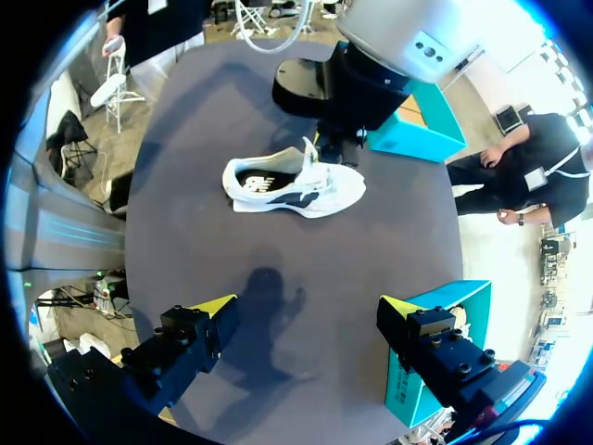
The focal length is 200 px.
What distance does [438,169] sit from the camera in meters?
0.540

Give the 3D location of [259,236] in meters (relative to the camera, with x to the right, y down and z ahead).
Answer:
(-0.102, 0.019, 0.391)

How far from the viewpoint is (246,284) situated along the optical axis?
37.1cm

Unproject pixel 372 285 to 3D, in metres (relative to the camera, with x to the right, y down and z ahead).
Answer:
(0.148, 0.134, 0.426)

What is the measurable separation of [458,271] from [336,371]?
487 millimetres

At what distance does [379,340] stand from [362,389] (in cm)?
16.1

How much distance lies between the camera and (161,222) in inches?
13.65

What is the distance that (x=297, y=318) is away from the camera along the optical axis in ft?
1.248

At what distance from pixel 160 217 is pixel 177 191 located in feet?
0.235

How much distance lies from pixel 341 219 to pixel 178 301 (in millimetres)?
411

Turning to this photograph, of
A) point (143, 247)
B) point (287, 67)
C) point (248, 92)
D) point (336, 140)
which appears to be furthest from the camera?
point (248, 92)

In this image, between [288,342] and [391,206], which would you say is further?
[391,206]

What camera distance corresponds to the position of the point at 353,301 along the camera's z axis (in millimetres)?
411

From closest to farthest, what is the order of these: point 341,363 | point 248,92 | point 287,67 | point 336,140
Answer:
point 287,67 → point 336,140 → point 341,363 → point 248,92

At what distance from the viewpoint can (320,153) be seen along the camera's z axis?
25.5cm

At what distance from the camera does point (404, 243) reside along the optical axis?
0.461m

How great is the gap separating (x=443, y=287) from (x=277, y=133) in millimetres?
624

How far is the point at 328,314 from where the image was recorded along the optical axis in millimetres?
395

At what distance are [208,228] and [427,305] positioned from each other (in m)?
0.508

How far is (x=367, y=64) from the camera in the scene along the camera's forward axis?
102mm

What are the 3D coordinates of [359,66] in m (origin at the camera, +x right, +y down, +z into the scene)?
(0.037, -0.122, 0.106)

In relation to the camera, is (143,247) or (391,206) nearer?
(143,247)

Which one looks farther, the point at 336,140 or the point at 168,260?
the point at 168,260
